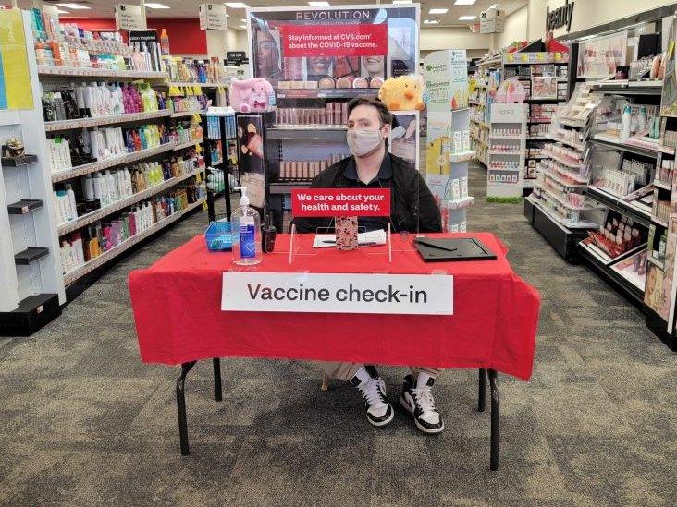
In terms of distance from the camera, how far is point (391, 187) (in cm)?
344

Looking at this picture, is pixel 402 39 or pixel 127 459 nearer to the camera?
pixel 127 459

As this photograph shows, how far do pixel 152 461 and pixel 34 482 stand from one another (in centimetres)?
52

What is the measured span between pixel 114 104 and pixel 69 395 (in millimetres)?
3741

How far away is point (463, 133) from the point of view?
541 centimetres

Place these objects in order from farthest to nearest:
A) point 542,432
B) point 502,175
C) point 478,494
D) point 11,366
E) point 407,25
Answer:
1. point 502,175
2. point 407,25
3. point 11,366
4. point 542,432
5. point 478,494

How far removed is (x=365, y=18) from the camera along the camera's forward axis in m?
5.07

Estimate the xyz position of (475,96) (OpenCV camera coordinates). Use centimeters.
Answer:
(336, -384, 1487)

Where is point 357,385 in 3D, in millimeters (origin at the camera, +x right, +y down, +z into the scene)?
(103, 716, 3305)

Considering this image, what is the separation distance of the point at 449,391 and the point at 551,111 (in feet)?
25.6

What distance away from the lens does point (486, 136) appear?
12743 millimetres

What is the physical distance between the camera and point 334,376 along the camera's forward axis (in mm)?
3333

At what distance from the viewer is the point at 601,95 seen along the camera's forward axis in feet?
20.8

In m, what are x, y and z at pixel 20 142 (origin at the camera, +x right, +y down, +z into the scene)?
(-2.49, -0.87, 4.82)

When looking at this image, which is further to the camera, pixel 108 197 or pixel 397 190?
pixel 108 197

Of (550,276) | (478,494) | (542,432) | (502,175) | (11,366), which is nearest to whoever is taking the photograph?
(478,494)

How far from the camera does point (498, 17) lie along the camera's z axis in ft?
57.1

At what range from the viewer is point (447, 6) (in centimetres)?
2001

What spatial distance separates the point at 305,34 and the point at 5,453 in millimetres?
3287

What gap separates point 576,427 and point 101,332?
3.46m

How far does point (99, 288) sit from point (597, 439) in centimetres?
458

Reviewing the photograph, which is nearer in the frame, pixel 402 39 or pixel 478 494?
pixel 478 494

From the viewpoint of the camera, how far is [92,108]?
19.5 feet
